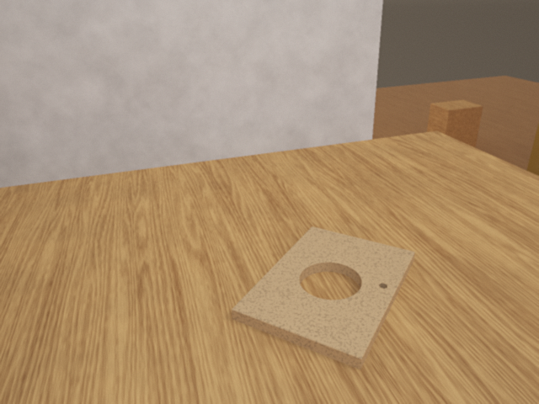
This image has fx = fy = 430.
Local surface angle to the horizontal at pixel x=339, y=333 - 0°
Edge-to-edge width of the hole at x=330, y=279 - 4.5 centimeters
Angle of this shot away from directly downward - 64°
